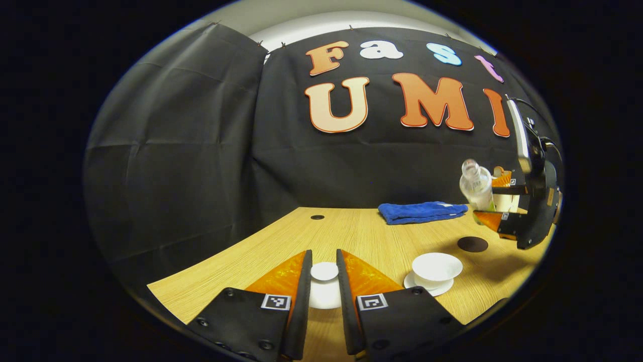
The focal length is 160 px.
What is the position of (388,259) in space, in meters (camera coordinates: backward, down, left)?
(-0.309, 0.201, -0.155)

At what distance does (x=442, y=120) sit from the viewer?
1.706ft

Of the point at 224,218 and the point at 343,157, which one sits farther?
the point at 343,157

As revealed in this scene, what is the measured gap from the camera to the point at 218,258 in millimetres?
276

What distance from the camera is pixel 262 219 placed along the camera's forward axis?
0.860 m

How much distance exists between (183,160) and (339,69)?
34.91 inches

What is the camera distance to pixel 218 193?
529mm

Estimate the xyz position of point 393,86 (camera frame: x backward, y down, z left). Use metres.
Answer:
(-0.586, -0.526, -0.347)

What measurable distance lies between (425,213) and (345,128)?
545 mm

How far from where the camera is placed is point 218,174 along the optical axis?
538mm

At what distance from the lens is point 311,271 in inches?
4.14

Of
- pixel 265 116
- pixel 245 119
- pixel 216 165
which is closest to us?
pixel 216 165

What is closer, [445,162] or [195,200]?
[195,200]

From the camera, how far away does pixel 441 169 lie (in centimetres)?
57.1

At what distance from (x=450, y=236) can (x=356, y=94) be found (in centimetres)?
77.8

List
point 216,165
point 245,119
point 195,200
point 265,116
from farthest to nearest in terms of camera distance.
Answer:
point 265,116 > point 245,119 > point 216,165 > point 195,200

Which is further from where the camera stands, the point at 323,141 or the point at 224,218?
the point at 323,141

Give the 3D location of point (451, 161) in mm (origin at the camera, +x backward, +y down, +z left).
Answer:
(-541, -112, -589)

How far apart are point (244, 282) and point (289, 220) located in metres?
0.408

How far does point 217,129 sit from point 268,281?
0.676 m

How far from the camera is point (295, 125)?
791mm

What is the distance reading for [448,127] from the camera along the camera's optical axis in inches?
20.25

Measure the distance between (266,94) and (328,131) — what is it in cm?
50.0
